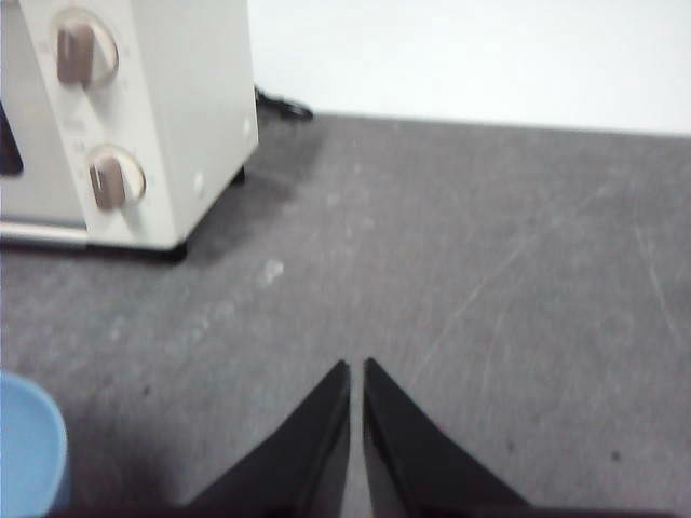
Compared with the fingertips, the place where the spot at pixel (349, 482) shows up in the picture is lower.
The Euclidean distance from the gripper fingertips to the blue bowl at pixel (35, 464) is 165 mm.
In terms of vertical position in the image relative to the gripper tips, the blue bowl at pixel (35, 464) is further down.
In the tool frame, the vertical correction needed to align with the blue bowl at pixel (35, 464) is 81 mm down.
